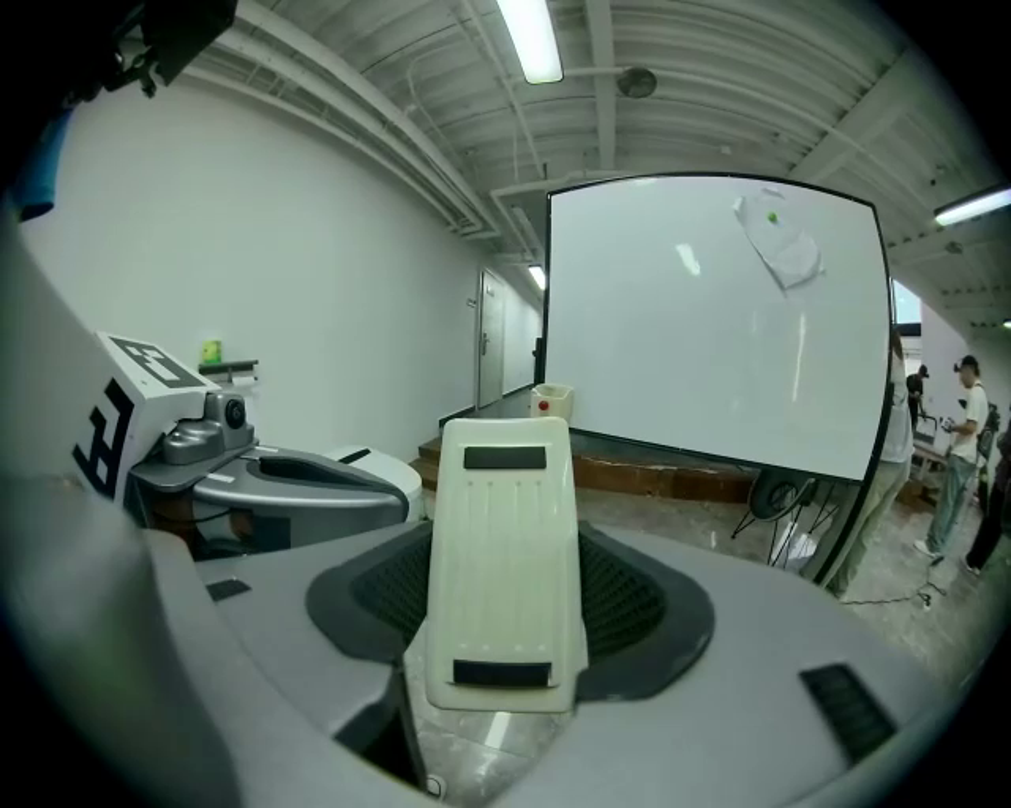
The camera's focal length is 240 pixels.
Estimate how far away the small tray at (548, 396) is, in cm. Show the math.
Physical size ≈ 13.5 cm
Edges: (530, 399), (571, 403)
Apparent size = √((571 − 530)² + (403 − 399)²) = 41 px
Distance from the camera = focal length × physical size / apparent size = 240 × 13.5 / 41 = 79.0 cm
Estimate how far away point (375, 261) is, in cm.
157.6
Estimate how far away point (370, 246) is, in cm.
150.6
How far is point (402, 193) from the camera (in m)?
1.63
